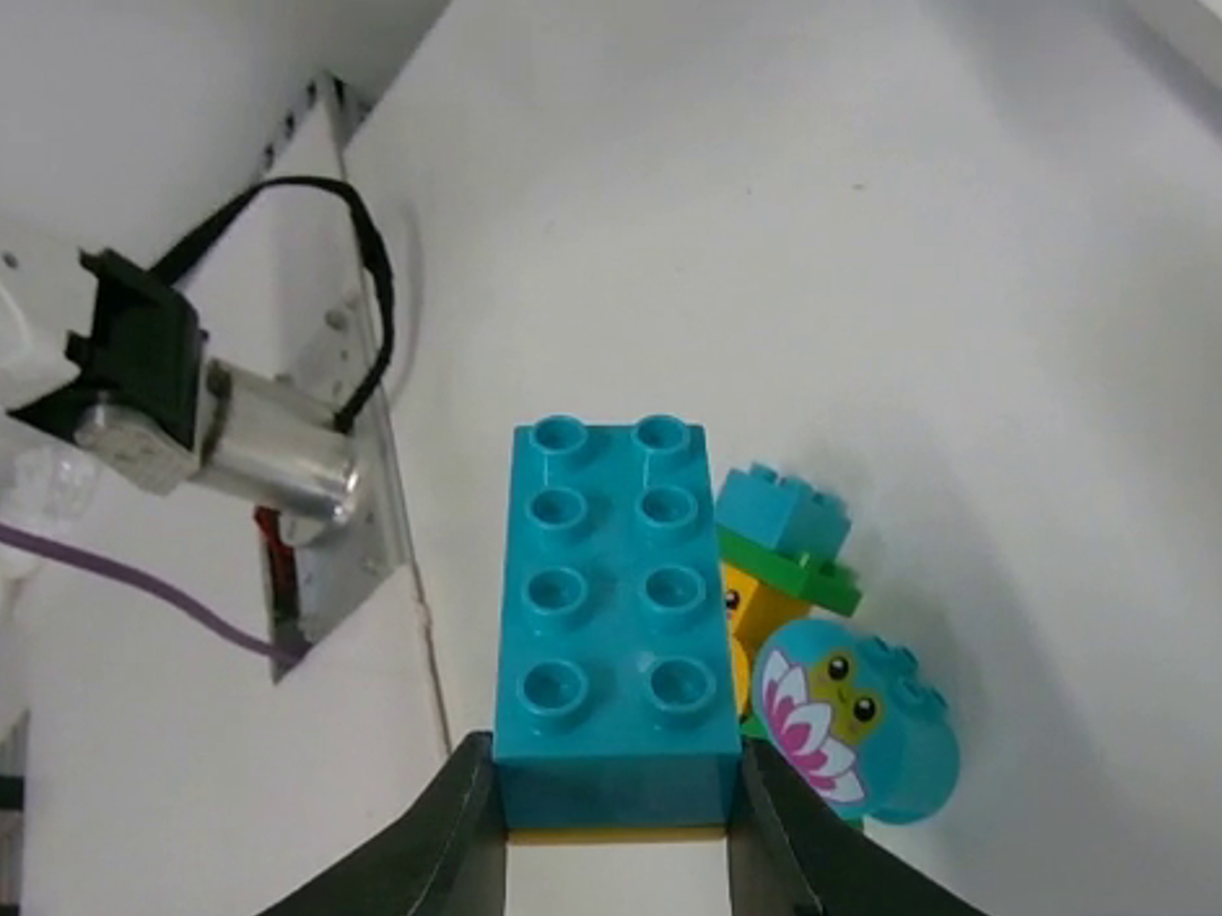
Q: In the real world, how wide is the cyan lego brick near 613,670 in metres?
A: 0.031
